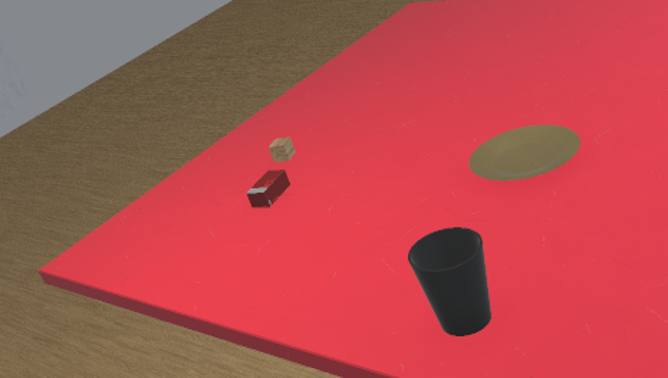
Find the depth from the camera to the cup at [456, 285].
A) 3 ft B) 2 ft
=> A) 3 ft
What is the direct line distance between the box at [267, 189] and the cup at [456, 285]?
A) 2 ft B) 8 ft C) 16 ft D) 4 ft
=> A) 2 ft
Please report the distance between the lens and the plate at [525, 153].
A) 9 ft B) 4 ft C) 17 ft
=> B) 4 ft
